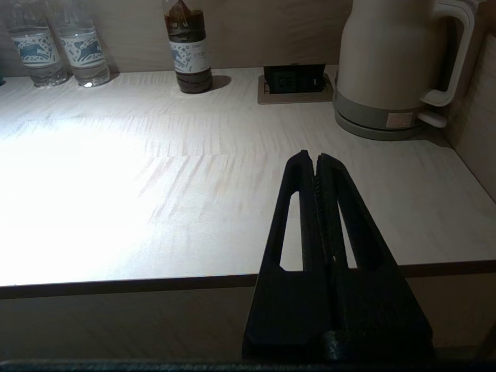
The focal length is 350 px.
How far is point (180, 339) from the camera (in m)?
0.377
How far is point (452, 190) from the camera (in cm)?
41.9
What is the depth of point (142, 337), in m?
0.372
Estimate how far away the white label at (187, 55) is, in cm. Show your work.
Physical span ≈ 5.7 cm
Edges: (173, 58), (206, 53)
Apparent span = √((206 − 173)² + (58 − 53)²) = 33 px
Distance from the camera = focal length × physical span ÷ apparent span = 350 × 5.7 ÷ 33 = 60.5 cm
